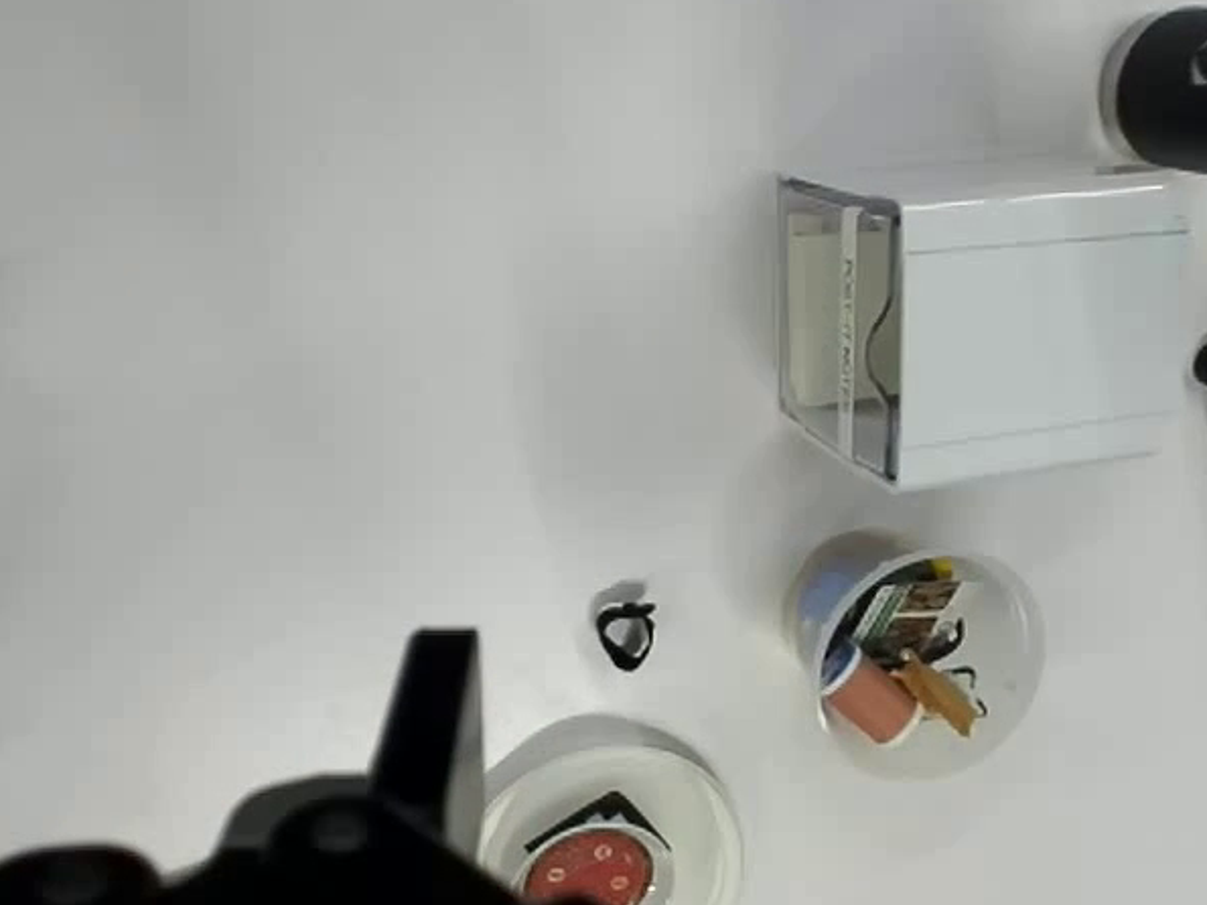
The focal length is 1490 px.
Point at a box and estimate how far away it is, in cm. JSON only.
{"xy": [986, 339], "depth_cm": 56.6}
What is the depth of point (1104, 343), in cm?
57.9
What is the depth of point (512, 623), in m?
0.708
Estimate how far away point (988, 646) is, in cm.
70.5
